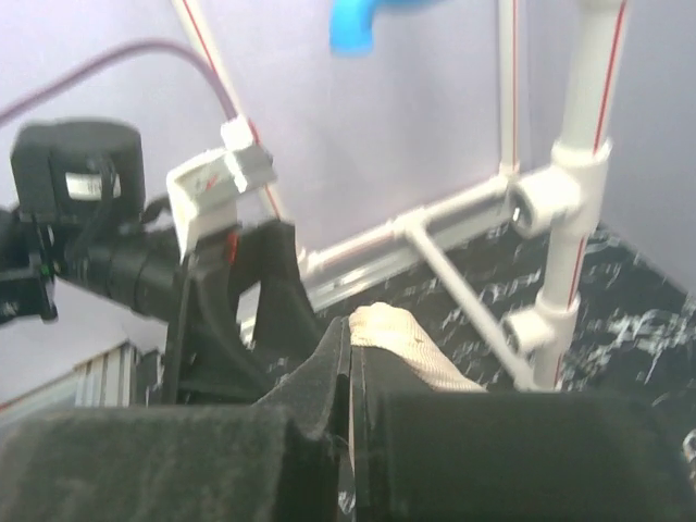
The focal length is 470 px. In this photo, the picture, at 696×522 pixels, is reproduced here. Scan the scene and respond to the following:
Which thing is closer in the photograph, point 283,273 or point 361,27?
point 361,27

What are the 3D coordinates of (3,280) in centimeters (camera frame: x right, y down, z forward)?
(-21.7, 1.2, 29.9)

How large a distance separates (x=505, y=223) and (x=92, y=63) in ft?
1.899

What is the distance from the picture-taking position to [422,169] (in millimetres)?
737

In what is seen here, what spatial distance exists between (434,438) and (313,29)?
605mm

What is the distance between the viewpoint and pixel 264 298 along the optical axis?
1.179 feet

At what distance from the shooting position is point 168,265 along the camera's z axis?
0.309 metres

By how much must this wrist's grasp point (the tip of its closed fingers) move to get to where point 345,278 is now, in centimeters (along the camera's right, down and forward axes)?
(-0.6, 0.8, 59.1)

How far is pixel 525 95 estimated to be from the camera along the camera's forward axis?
2.293 ft

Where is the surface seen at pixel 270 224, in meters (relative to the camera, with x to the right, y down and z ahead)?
(-0.056, -0.026, 0.342)

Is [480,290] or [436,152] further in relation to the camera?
[436,152]

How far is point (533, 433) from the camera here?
0.104 feet

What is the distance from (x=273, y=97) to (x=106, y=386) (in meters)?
0.506

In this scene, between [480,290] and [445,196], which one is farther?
[445,196]

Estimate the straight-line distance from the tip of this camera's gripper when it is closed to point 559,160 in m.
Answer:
0.200

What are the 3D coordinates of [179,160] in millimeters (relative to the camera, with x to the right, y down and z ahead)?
(-213, -127, 602)

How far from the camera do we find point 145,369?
2.458ft

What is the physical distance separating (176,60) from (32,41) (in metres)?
0.137

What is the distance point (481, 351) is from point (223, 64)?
0.457m

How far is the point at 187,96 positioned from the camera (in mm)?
558

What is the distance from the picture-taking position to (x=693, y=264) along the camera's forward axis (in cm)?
53.2

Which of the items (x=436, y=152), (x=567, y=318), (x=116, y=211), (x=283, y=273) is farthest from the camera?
(x=436, y=152)

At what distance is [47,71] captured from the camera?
19.75 inches

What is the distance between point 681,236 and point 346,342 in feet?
1.873

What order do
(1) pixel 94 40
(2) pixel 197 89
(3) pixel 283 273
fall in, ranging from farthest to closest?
(2) pixel 197 89 → (1) pixel 94 40 → (3) pixel 283 273

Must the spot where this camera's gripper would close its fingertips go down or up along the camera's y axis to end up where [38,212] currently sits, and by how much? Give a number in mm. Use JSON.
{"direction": "up", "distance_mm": 51}

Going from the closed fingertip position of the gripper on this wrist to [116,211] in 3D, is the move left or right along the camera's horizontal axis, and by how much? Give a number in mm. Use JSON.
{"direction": "left", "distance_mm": 148}
